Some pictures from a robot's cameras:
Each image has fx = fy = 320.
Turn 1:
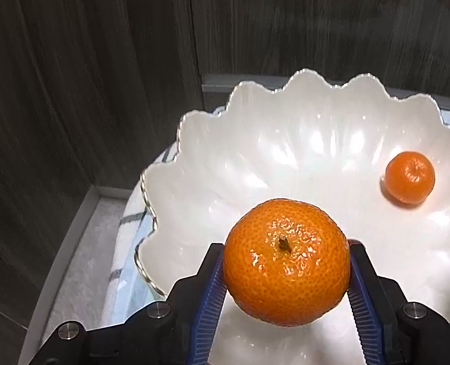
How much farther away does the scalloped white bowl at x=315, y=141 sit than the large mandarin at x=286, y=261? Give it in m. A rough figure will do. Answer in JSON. {"value_m": 0.19}
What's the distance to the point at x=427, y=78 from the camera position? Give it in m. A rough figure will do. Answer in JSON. {"value_m": 0.42}
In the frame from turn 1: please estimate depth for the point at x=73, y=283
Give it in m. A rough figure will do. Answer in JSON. {"value_m": 0.75}
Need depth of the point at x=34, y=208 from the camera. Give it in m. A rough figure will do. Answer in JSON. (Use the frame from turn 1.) {"value_m": 0.63}
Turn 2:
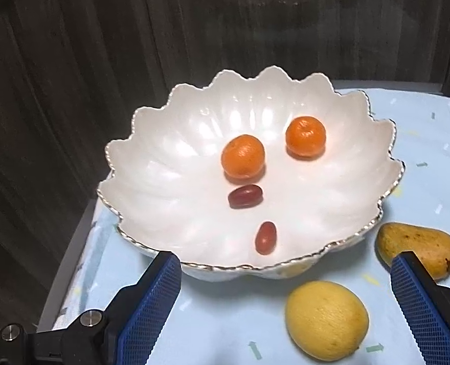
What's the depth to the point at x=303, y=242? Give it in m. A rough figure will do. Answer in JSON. {"value_m": 0.26}
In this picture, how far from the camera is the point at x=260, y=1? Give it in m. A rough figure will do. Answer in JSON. {"value_m": 0.48}
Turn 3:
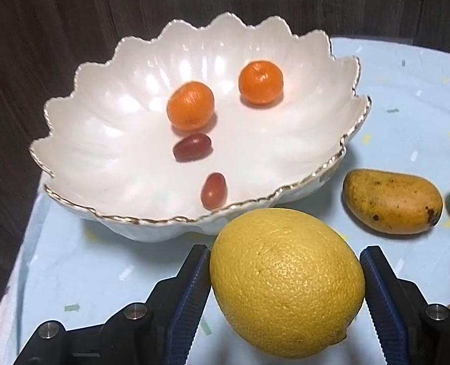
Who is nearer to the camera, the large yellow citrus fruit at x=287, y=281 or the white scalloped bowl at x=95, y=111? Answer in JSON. {"value": "large yellow citrus fruit"}
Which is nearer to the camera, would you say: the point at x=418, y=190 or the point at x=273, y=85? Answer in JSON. {"value": "point at x=418, y=190"}
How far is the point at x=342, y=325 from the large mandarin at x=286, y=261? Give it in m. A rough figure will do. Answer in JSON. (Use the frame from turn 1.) {"value_m": 0.13}
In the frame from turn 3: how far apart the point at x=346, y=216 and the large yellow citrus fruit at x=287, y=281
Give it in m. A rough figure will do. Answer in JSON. {"value_m": 0.15}
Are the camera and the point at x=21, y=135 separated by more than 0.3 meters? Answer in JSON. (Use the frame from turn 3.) {"value": true}
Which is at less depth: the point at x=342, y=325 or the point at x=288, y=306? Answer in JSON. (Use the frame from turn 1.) {"value": "point at x=288, y=306"}
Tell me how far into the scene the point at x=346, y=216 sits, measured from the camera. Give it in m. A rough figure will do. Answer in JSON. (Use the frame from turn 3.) {"value_m": 0.22}
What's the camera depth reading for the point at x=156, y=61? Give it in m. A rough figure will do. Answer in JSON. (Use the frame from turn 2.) {"value_m": 0.60}
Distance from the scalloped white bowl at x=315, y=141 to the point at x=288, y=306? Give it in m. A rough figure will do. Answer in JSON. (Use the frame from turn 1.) {"value_m": 0.21}
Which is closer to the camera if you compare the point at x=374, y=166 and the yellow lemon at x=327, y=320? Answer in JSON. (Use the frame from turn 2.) {"value": "yellow lemon at x=327, y=320"}
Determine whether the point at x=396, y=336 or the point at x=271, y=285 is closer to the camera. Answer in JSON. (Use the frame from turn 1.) {"value": "point at x=396, y=336"}
